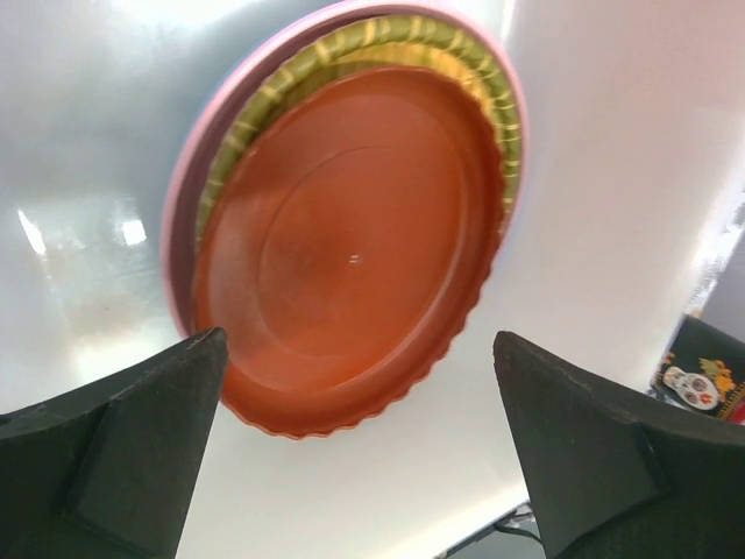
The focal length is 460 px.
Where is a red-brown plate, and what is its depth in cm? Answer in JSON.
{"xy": [350, 245], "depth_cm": 21.6}
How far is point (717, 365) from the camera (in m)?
0.519
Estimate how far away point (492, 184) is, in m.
0.237
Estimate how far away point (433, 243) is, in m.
0.245
